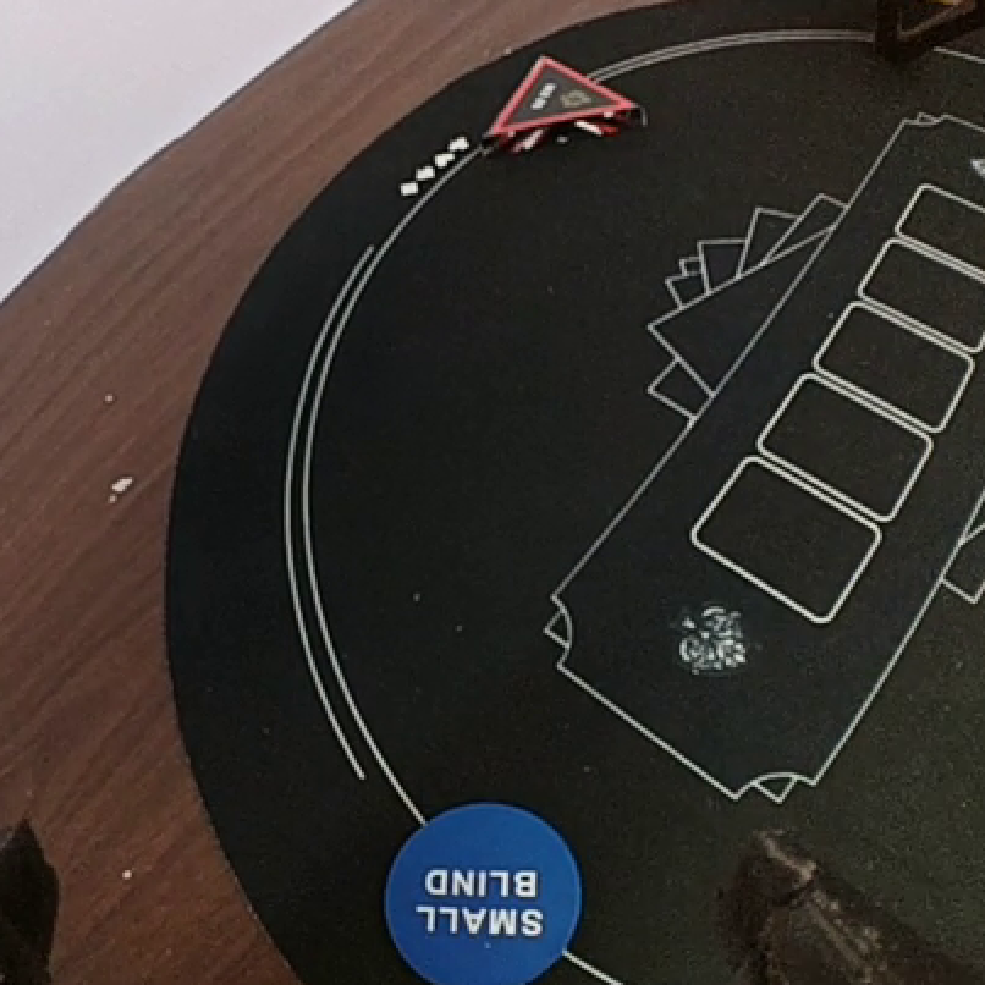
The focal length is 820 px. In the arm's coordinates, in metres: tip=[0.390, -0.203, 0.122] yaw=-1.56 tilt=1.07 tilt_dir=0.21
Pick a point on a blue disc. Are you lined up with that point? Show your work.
Blue disc: pixel (485, 881)
Where the gripper would land if it went straight down: (534, 926)
Error right in the image ≈ -0.012 m
Error up in the image ≈ 0.012 m
Image right, in the arm's axes = (cos(yaw), sin(yaw)) = (cos(-1.56), sin(-1.56)) = (0.011, -1.000)
Image up, in the arm's axes = (-sin(yaw), cos(yaw)) = (1.000, 0.011)
Move = error right × image right + error up × image up = -0.012 × (0.011, -1.000) + 0.012 × (1.000, 0.011) = (0.012, 0.012) m
New position = tip + move = (0.390, -0.203) + (0.012, 0.012) = (0.402, -0.191) m
Distance to move = √(0.012² + 0.012²) = 0.017 m
Lined up (within 0.02 m)? 0.017 < 0.02, so yes
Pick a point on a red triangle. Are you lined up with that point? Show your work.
Red triangle: pixel (548, 79)
Where the gripper would land if it went straight down: (534, 926)
Error right in the image ≈ 0.043 m
Error up in the image ≈ 0.319 m
Image right, in the arm's axes = (cos(yaw), sin(yaw)) = (cos(-1.56), sin(-1.56)) = (0.011, -1.000)
Image up, in the arm's axes = (-sin(yaw), cos(yaw)) = (1.000, 0.011)
Move = error right × image right + error up × image up = 0.043 × (0.011, -1.000) + 0.319 × (1.000, 0.011) = (0.319, -0.039) m
New position = tip + move = (0.390, -0.203) + (0.319, -0.039) = (0.709, -0.242) m
Distance to move = √(0.319² + (-0.039)²) = 0.321 m
Lined up (within 0.02 m)? 0.321 ≥ 0.02, so no
